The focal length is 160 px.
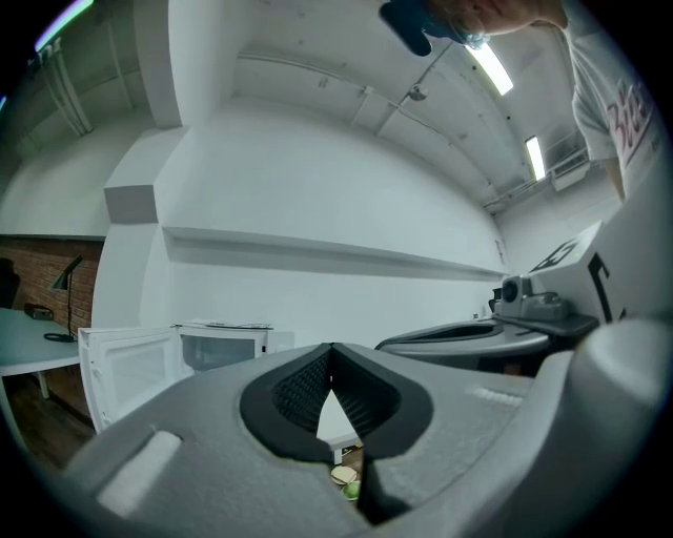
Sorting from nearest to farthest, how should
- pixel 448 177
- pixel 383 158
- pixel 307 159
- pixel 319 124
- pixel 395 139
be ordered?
1. pixel 307 159
2. pixel 319 124
3. pixel 383 158
4. pixel 395 139
5. pixel 448 177

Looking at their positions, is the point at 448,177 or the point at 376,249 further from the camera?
the point at 448,177

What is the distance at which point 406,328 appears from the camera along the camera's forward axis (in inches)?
47.13

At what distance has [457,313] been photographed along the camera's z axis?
1547 mm

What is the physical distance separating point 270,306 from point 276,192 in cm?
68.5

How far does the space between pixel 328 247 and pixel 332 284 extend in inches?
9.68

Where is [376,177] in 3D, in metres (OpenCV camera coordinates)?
(0.385, -0.843, 1.329)

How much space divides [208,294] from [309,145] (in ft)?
4.326

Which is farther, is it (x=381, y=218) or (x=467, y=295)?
(x=467, y=295)

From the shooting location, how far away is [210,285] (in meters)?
0.760

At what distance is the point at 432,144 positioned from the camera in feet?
5.626

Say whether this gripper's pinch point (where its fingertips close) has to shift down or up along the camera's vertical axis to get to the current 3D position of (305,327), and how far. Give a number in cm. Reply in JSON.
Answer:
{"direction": "down", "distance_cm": 30.7}

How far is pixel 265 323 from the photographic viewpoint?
83.0 cm

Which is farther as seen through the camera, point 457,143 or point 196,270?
point 457,143

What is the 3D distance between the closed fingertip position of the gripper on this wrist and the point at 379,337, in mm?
1120

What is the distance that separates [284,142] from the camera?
40.23 inches

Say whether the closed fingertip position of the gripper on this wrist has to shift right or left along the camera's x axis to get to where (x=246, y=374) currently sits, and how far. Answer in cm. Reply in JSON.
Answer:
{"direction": "left", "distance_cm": 4.9}

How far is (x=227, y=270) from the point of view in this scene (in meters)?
0.817

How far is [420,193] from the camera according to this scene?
5.161 feet

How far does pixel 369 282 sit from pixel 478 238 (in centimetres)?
240.7

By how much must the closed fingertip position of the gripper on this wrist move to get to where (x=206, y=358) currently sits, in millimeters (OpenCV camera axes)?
(-643, 398, 480)

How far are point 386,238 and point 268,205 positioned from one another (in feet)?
2.742

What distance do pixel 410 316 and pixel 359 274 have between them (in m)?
0.601

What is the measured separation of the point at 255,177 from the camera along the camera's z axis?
856 millimetres

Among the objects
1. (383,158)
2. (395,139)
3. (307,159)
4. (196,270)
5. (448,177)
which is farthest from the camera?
(448,177)

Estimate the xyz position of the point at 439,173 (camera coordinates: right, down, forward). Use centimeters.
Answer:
(166.2, -151.0, 206.0)

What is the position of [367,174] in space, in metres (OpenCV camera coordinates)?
(0.286, -0.828, 1.280)
